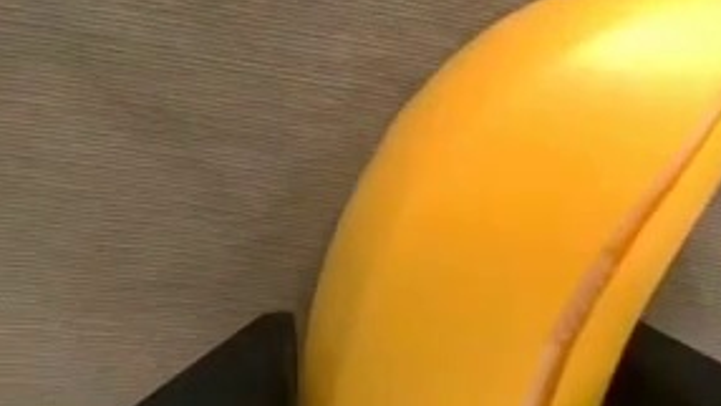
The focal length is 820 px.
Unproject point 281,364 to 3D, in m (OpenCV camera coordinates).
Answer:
(-0.009, 0.018, 0.091)

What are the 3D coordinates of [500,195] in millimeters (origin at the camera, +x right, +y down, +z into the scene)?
(14, -1, 84)

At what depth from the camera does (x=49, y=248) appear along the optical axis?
10.1 centimetres

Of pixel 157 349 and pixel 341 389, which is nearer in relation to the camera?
pixel 341 389

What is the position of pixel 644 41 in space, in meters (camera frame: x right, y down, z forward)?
(0.029, -0.016, 0.083)

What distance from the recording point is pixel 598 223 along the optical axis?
0.08 meters

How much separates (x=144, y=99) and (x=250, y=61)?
0.01 m

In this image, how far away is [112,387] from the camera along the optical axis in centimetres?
12.0

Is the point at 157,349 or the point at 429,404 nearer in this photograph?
the point at 429,404

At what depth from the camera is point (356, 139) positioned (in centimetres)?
10.1

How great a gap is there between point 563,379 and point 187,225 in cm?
4.8

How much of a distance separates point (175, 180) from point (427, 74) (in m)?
0.03

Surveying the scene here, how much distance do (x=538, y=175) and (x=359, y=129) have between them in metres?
0.03

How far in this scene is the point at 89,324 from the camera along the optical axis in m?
0.11

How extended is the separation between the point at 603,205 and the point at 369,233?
2.5 centimetres

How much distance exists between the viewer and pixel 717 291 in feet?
0.37

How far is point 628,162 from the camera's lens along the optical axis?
8.3cm

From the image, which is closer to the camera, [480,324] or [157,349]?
[480,324]

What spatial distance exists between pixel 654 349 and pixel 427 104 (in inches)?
1.45

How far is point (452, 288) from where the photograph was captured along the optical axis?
8.6cm

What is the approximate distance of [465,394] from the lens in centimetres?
8.7
